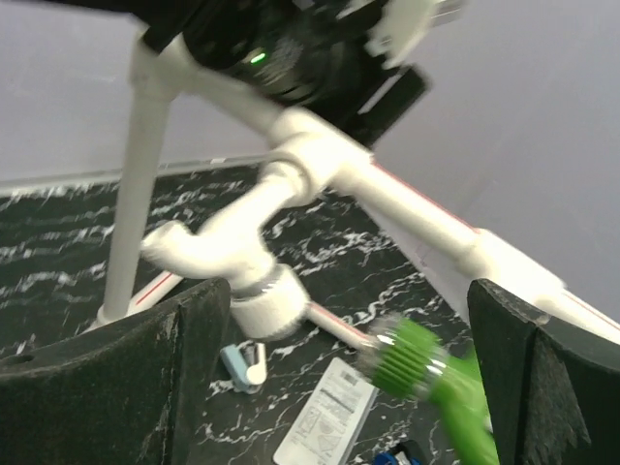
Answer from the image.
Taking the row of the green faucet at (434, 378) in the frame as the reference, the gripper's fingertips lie above it.
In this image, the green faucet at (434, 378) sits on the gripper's right.
